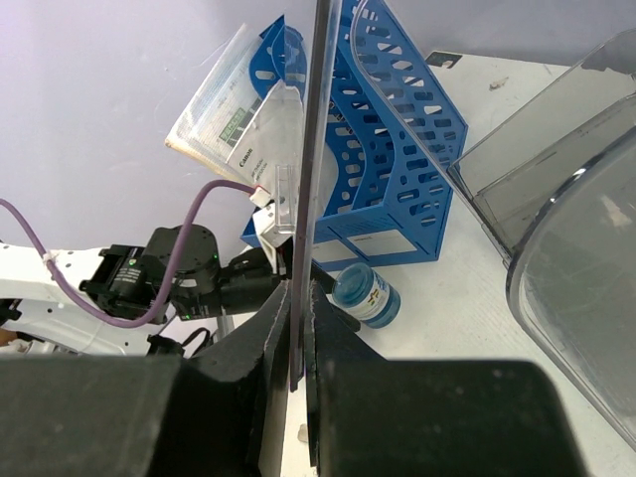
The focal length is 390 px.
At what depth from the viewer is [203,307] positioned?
0.41 metres

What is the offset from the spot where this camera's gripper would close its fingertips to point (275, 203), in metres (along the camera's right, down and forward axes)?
(-0.038, -0.060, 0.261)

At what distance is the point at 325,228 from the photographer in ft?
1.74

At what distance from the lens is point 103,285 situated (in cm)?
40.3

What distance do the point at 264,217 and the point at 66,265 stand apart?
23.8 cm

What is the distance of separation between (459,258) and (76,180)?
2.478 feet

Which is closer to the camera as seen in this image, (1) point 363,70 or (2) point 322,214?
(1) point 363,70

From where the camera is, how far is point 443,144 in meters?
0.57

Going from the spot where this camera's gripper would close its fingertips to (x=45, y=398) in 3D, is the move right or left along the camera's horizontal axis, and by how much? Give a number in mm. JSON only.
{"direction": "left", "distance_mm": 16}

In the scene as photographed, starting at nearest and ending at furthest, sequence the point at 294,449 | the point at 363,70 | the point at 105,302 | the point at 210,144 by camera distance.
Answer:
the point at 105,302 → the point at 363,70 → the point at 294,449 → the point at 210,144

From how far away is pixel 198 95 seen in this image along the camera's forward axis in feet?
1.79

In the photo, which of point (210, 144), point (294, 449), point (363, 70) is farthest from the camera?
point (210, 144)

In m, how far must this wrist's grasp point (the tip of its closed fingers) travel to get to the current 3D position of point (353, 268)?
0.37

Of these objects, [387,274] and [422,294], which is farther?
[387,274]

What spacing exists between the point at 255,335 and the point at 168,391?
0.181 ft

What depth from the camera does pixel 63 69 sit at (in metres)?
0.70

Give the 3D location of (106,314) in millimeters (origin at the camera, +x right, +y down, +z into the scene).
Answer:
(-230, 76, 420)

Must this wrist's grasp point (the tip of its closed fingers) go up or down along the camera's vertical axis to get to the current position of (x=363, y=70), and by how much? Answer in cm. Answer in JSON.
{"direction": "up", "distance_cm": 22.8}

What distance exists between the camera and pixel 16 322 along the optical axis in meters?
0.52

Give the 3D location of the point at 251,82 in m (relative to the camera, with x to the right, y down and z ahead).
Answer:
(-0.101, -0.244, 0.587)

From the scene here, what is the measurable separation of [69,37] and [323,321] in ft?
2.72

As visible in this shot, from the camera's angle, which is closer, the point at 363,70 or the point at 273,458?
the point at 273,458

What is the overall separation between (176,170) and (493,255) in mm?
665

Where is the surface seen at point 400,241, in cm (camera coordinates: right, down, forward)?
(10.8, -0.3, 50.8)

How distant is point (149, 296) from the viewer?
1.362ft

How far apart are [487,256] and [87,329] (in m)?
0.57

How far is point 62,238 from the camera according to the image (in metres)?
0.84
